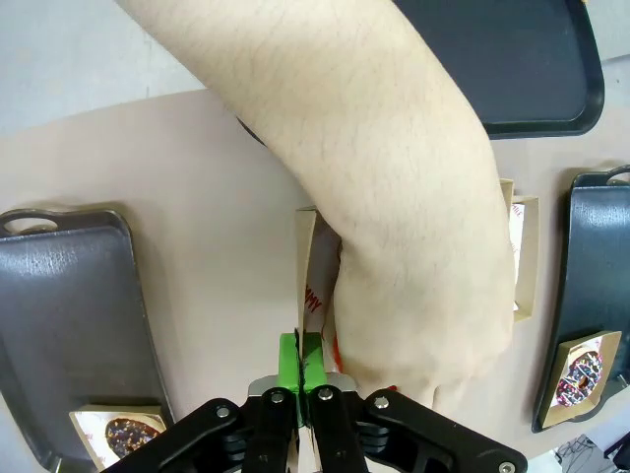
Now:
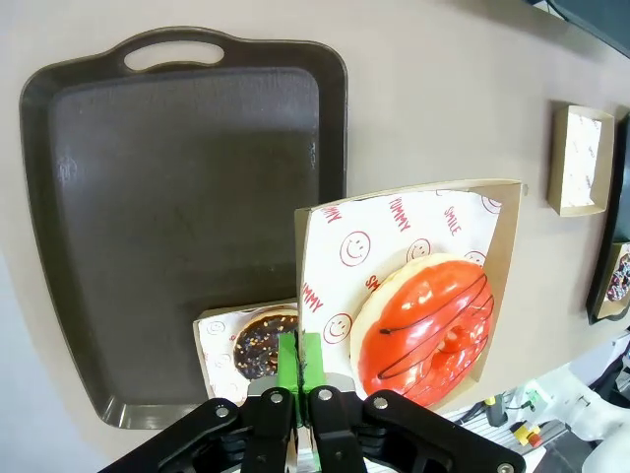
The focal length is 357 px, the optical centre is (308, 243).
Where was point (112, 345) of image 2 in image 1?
[39, 416]
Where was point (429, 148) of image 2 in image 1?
[245, 283]
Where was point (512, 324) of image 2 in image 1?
hidden
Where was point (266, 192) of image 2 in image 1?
[106, 326]
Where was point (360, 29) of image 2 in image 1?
[158, 177]
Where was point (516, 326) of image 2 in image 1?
hidden
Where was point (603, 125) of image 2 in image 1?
[529, 206]
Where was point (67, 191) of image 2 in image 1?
out of view
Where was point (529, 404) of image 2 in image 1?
out of view
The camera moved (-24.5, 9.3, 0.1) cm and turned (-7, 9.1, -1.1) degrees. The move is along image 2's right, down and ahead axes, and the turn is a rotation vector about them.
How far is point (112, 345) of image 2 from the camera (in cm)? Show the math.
In image 1: (39, 416)
Lens distortion: too large to triangulate
Estimated depth ≈ 33.0 cm
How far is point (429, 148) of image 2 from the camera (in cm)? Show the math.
In image 1: (245, 283)
Lens distortion: too large to triangulate
Estimated depth ≈ 34.5 cm
